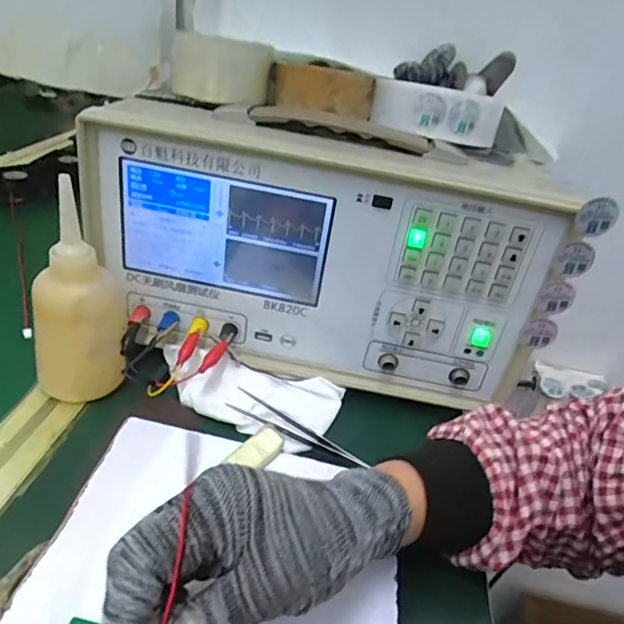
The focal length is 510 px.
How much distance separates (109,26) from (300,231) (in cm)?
31.8

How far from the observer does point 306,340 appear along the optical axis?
42.2 centimetres

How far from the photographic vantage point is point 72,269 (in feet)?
1.151

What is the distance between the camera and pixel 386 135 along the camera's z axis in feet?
1.287

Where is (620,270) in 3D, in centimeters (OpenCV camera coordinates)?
(32.9, -4.5, 54.7)

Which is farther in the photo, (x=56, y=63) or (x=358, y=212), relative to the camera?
(x=56, y=63)

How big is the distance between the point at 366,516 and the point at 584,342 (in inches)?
18.86

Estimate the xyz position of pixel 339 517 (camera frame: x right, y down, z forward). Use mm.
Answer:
(13, 95, 236)

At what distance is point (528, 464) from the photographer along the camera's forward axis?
0.991ft

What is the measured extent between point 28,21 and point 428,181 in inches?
17.93

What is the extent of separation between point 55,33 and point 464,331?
498 millimetres

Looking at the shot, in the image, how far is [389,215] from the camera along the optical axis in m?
0.363

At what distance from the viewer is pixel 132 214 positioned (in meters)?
0.388

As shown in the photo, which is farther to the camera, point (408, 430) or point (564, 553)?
point (408, 430)

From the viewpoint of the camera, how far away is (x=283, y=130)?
0.388m

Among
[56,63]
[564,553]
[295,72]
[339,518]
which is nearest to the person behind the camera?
[339,518]

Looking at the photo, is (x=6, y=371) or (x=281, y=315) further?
(x=6, y=371)

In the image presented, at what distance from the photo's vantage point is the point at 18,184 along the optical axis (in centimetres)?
68.2

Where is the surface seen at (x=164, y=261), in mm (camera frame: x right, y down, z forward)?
(-116, -40, 405)

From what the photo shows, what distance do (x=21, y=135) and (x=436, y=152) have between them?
786mm

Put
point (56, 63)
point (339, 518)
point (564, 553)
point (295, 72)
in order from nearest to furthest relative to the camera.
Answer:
point (339, 518), point (564, 553), point (295, 72), point (56, 63)

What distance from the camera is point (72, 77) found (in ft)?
1.789

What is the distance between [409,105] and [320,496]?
0.310m
